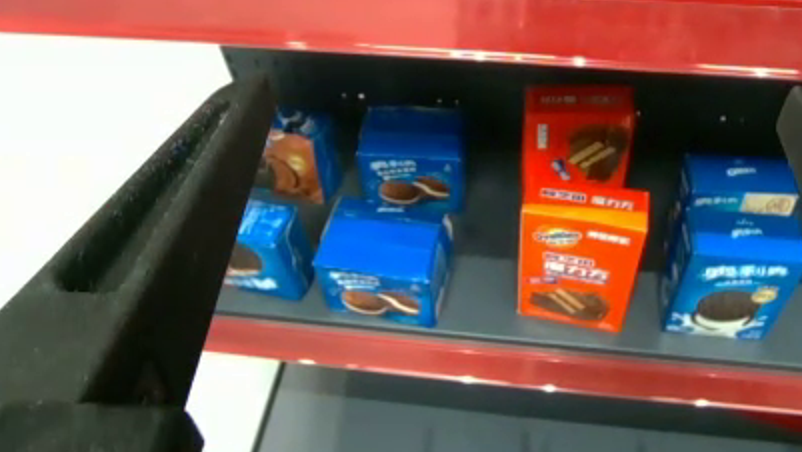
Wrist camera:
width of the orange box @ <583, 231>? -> 11.3 cm wide.
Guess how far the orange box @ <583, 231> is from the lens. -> 61.9 cm, roughly.
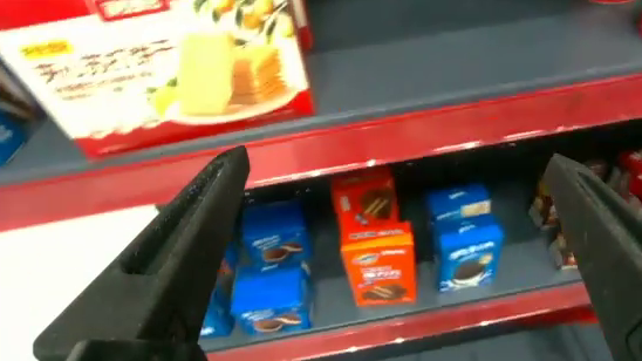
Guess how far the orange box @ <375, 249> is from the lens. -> 63.1 cm, roughly.
